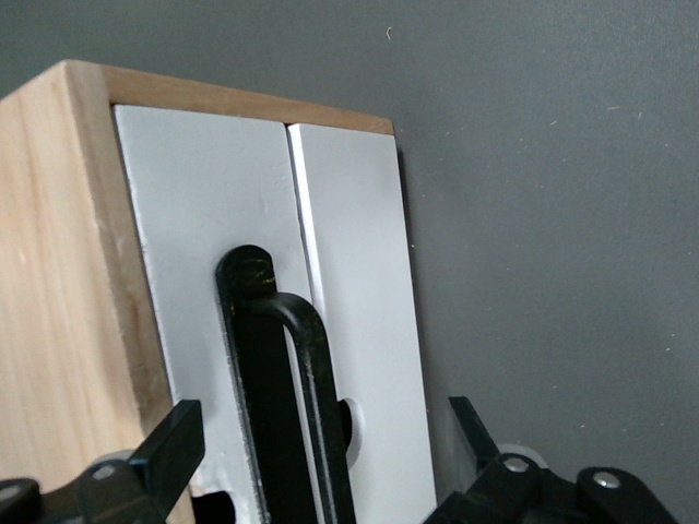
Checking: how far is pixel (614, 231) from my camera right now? Somewhere near 235 millimeters.
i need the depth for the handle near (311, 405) Roughly 158 millimeters from the viewpoint.
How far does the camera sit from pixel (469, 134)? Looks like 266 millimeters.
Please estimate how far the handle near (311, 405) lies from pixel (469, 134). It comes to 195 millimeters.
